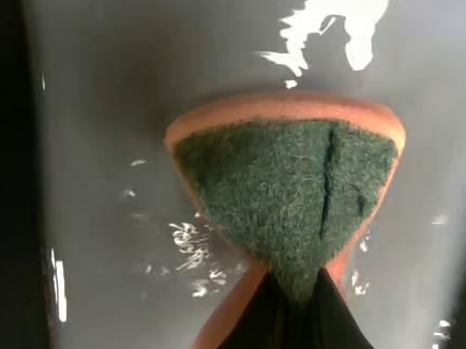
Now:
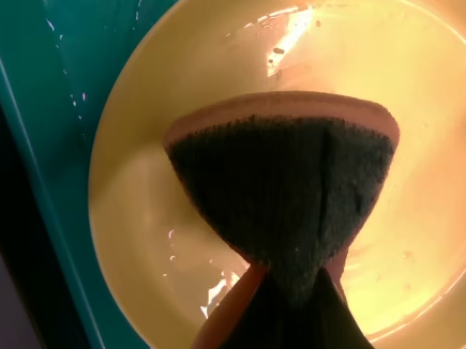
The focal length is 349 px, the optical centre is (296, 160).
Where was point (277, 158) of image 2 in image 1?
moved
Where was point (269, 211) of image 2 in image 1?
moved
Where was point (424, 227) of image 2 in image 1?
out of view
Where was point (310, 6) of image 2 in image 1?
out of view
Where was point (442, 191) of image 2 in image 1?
out of view
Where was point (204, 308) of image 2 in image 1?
out of view
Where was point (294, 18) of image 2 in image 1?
out of view
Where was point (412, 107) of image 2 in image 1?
out of view
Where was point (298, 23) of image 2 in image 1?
out of view
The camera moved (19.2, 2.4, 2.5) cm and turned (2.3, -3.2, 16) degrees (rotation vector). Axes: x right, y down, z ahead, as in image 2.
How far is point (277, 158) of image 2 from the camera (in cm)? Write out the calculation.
Match in image 1: it moved, so can't triangulate
Depth by eye ~ 7.7 cm
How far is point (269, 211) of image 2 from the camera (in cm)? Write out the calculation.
Match in image 1: it moved, so can't triangulate
Depth by eye ~ 7.7 cm
